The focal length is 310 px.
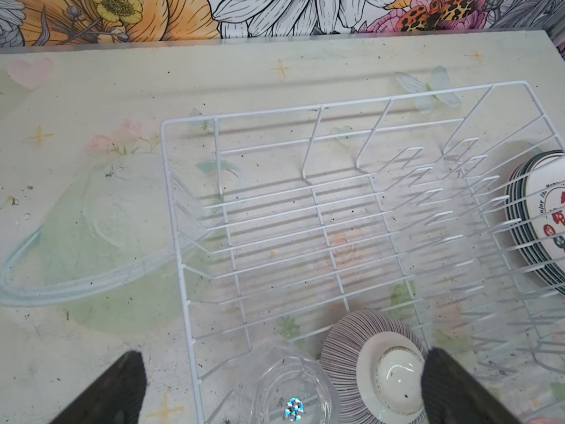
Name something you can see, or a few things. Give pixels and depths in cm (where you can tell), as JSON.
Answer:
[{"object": "upturned ribbed bowl", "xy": [373, 387], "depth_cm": 27.9}, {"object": "dish rack", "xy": [333, 211], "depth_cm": 41.2}, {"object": "clear tumbler", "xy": [293, 408]}]

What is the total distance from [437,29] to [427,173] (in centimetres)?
32.4

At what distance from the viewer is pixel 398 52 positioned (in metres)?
0.526

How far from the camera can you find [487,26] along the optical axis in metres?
0.619

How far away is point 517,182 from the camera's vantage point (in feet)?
1.393

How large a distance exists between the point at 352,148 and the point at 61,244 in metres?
0.372

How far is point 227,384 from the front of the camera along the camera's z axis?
331 millimetres

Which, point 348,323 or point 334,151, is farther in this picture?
point 334,151

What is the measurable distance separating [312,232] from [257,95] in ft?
0.662

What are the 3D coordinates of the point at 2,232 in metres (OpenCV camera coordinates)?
(-0.296, 0.019, 0.338)

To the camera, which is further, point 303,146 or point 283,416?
point 303,146

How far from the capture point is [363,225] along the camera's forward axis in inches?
16.23

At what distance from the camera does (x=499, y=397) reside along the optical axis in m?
0.374

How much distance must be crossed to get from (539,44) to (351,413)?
726 mm

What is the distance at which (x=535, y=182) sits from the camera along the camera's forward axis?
1.436 feet

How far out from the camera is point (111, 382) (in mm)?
81

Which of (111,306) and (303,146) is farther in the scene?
(303,146)

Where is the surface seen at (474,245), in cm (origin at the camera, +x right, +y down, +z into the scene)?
(26.2, 4.1, 43.1)
